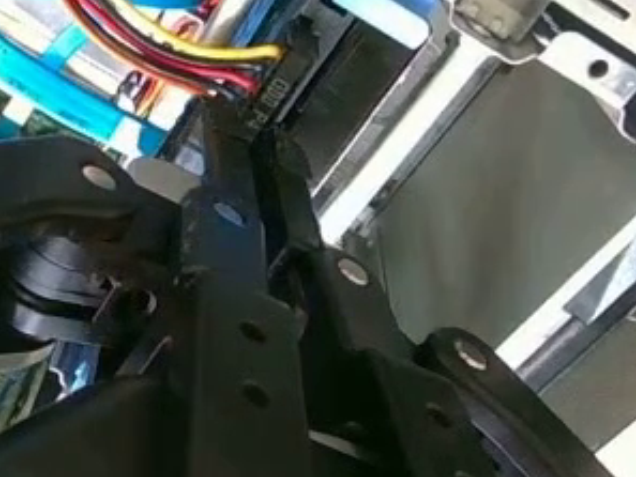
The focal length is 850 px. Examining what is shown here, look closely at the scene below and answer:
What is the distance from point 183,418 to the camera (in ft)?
0.25

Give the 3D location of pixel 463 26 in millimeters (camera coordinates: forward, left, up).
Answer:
(150, -24, 36)

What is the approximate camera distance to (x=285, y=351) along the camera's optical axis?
9.2 cm

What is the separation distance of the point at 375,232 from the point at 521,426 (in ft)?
0.72

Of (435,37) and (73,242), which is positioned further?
(435,37)

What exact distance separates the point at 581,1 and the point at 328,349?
0.07 meters

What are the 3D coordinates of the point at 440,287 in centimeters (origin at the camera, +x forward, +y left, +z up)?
(26.1, -3.5, -1.4)

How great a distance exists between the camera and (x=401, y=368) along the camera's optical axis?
4.08 inches

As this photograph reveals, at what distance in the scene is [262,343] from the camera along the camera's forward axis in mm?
91

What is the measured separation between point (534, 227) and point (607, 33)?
96mm

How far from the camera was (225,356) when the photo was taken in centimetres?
8.6

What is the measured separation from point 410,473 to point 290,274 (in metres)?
0.05

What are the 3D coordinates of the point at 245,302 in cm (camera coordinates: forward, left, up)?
(9.7, 0.8, -0.7)

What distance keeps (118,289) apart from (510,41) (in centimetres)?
8.6

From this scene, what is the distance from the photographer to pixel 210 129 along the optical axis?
146 mm

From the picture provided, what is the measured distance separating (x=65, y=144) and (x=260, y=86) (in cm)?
4.7

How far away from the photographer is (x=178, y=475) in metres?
0.07

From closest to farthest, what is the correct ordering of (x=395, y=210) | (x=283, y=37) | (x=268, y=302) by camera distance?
(x=268, y=302) → (x=283, y=37) → (x=395, y=210)

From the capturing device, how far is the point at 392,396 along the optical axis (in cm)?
9.6

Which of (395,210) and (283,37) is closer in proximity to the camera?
(283,37)

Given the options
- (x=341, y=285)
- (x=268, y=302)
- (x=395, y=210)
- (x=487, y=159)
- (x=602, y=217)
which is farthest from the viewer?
(x=395, y=210)

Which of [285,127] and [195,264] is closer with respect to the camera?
[195,264]

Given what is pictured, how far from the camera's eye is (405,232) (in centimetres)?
30.7
